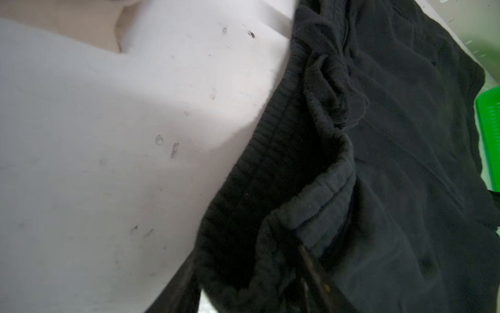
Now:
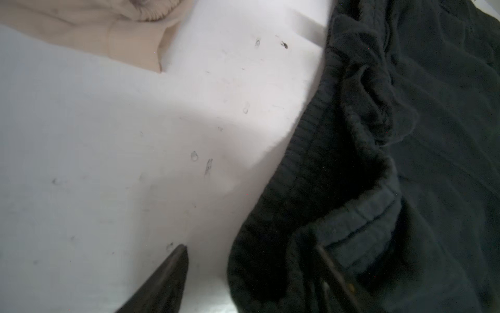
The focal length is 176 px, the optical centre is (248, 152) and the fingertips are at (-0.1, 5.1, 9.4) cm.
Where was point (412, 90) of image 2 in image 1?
[367, 82]
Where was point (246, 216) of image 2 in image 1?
[214, 196]
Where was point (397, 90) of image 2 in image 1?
[353, 79]
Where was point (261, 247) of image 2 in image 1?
[228, 223]
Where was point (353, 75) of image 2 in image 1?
[313, 63]
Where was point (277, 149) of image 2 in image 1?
[244, 132]
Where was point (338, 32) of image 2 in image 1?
[299, 22]
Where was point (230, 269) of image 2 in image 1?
[198, 245]
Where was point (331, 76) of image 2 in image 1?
[295, 65]
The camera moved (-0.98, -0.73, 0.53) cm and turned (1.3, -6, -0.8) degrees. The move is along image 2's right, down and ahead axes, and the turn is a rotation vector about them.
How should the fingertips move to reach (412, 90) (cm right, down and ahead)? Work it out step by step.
Match in image 1: (367, 82)
Lens distortion: small
Without the rotation = (367, 82) rotated by (-1.3, 6, 0.8) degrees = (396, 83)
Shift in x = 396 − 412 = -16 px
Pixels from centre = 396 − 248 = 148 px
Depth = (focal length × move right − pixels from centre × move ahead) ÷ shift = (176 × (-0.98) − 148 × 0.53) ÷ (-16) = (-172.48 − 78.44) ÷ (-16) = -250.92 ÷ (-16) = 15.7 cm
Right of the camera ≈ 14.7 cm
Down from the camera ≈ -5.1 cm
From the fingertips = (right, down, depth) − fingertips = (14.7, -5.1, 15.7) − (-0.1, 5.1, 9.4) = (14.8, -10.2, 6.3) cm
Is that point where the fingertips would close? no
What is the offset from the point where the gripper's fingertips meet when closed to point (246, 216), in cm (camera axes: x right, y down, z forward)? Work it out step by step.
Match in image 1: (214, 196)
Lens distortion: small, but non-square pixels can throw off triangulation
Depth by eye ≈ 11.3 cm
Right of the camera ≈ -0.1 cm
Down from the camera ≈ 3.8 cm
From the fingertips = (right, down, depth) − fingertips = (-0.1, 3.8, 11.3) − (-0.1, 5.1, 9.4) = (0.0, -1.3, 1.9) cm
Is that point where the fingertips would close? no
